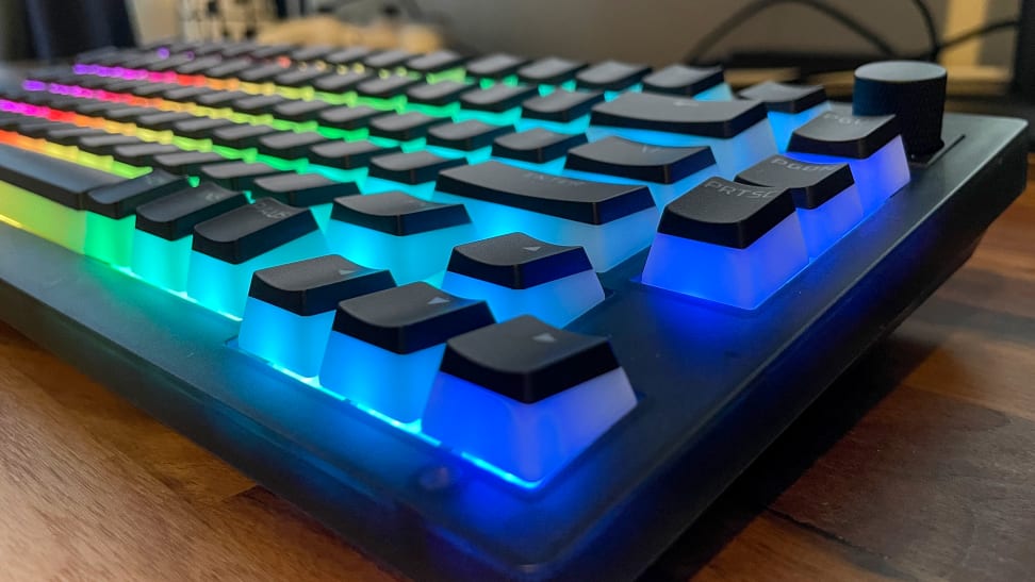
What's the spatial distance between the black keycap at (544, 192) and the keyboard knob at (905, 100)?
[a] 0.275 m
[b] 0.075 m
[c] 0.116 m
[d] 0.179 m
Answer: b
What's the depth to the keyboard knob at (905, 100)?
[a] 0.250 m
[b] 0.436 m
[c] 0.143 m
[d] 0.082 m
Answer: a
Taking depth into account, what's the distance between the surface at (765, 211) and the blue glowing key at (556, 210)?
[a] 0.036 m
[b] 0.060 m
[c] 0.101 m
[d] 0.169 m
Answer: a
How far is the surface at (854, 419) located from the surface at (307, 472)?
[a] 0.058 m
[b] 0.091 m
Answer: b
